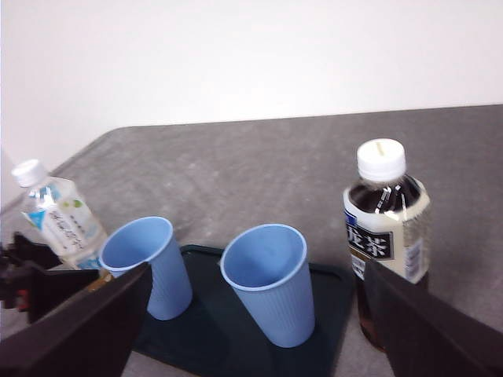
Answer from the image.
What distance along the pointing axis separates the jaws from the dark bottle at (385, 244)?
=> Something like 11.4 centimeters.
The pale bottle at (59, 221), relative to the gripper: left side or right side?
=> Confirmed: left.
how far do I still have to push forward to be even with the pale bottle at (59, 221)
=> 27.2 centimeters from the fingertips.
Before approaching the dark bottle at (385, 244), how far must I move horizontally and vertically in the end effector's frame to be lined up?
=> The sideways and vertical offset from the gripper's axis to the dark bottle at (385, 244) is 8.9 centimeters right and 5.6 centimeters down.
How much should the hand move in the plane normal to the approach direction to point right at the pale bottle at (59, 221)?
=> It's 23.3 centimeters left and 11.6 centimeters down in the gripper's frame.
